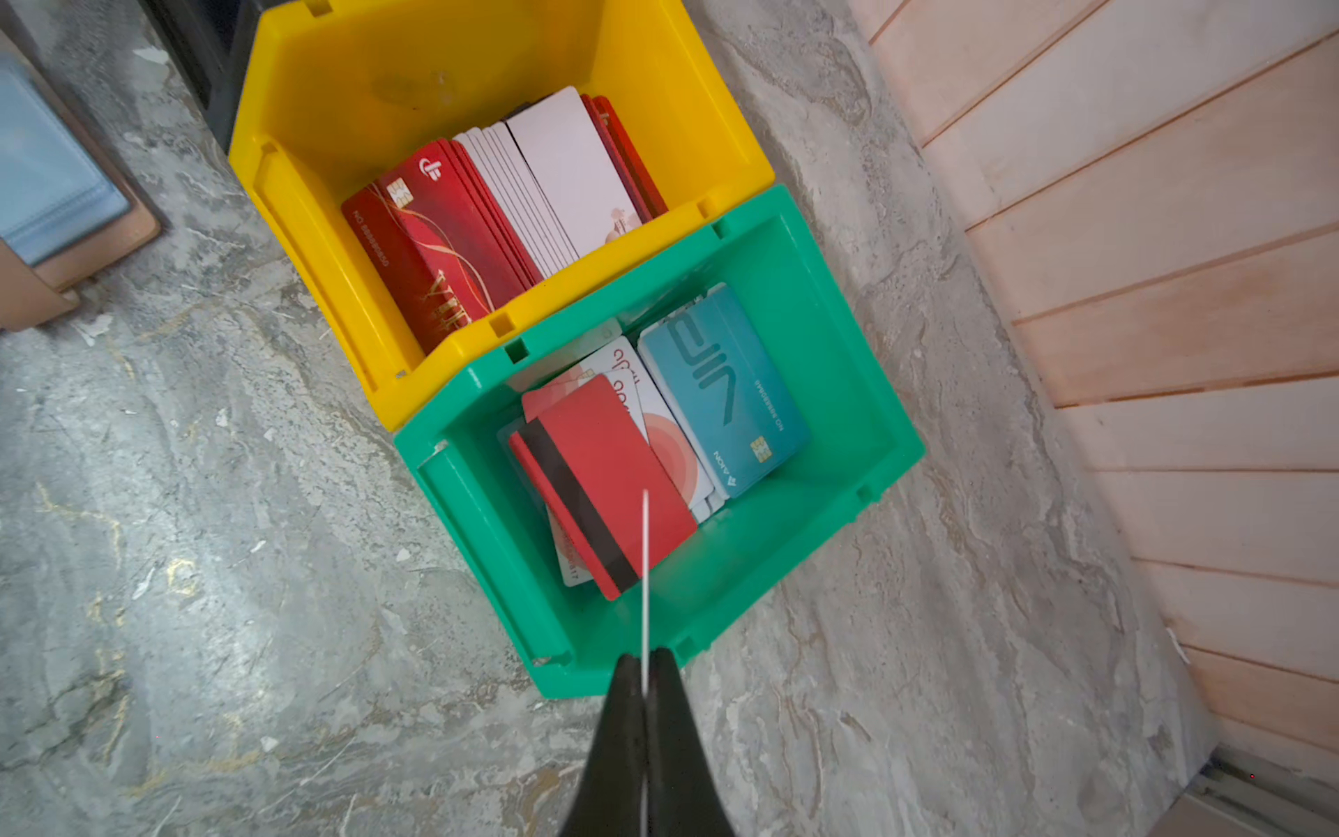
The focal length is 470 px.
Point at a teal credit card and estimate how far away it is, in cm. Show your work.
Pixel: (704, 356)
Endpoints: (679, 310), (772, 470)
Size in pixels = √((772 − 679)² + (470 − 310)²) = 185 px
Physical size ≈ 8.8 cm
Depth = focal length × physical size / size in pixels = 470 × 8.8 / 185 = 22.4 cm
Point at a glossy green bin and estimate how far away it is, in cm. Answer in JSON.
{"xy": [755, 251], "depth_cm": 20.6}
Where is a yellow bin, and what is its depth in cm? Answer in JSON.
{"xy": [369, 77], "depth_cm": 17.5}
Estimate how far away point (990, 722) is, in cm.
28.0
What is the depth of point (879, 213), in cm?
29.3
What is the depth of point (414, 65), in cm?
18.1
